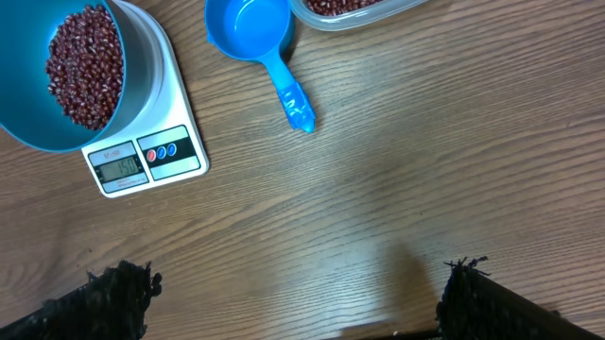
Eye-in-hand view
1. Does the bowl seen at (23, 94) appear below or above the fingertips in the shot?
The bowl seen at (23, 94) appears above the fingertips in the shot.
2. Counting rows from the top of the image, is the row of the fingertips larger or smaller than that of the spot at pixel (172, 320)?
The row number is smaller for the fingertips.
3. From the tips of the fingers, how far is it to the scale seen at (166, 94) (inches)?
That's about 12.5in.
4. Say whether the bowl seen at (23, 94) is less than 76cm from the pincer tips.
yes
